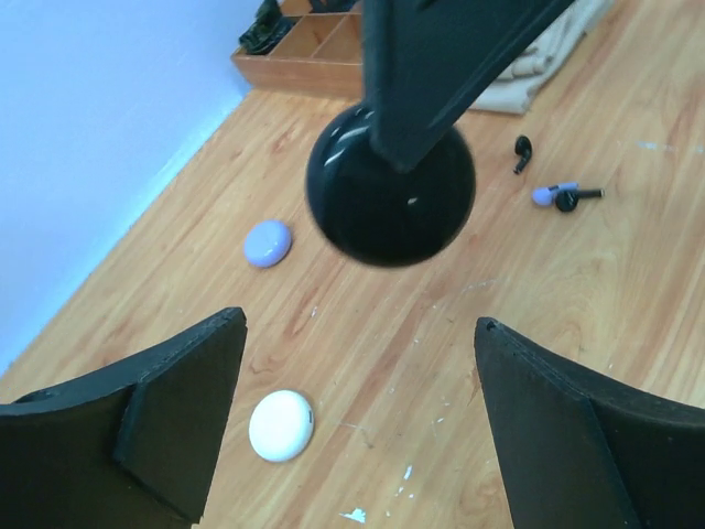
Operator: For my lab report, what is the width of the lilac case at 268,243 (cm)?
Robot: 5.1 centimetres.
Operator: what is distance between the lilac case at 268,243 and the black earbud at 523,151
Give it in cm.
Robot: 24.2 centimetres.
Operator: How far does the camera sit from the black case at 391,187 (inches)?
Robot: 4.5 inches.
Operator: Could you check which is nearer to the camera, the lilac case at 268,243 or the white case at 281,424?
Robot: The white case.
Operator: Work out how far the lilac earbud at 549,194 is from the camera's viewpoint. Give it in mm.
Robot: 319 millimetres.
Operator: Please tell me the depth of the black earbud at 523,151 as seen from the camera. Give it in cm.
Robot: 35.6 centimetres.
